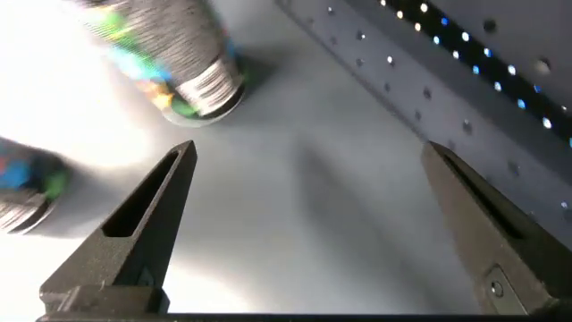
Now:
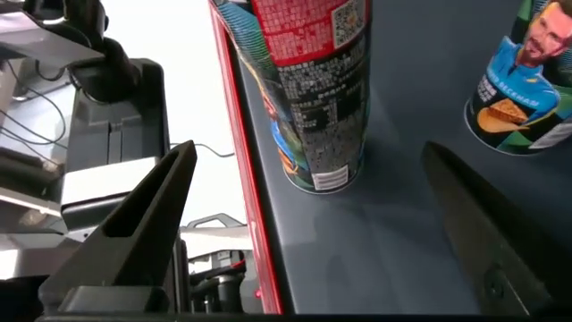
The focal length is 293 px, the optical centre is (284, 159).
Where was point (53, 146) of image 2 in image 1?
out of view
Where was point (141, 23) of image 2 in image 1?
out of view
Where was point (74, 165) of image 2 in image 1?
out of view
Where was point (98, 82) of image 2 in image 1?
out of view
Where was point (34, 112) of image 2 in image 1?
out of view
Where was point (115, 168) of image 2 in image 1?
out of view
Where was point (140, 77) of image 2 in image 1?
out of view
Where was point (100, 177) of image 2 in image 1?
out of view
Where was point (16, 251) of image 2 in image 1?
out of view
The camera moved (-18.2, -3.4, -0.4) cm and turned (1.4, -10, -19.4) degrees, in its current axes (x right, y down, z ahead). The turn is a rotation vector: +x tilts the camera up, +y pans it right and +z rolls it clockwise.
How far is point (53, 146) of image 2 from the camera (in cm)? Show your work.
Same point in image 1: out of view, so can't triangulate
Estimated depth ≈ 155.1 cm
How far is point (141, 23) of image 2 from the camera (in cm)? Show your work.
Same point in image 1: out of view, so can't triangulate
Estimated depth ≈ 187.9 cm
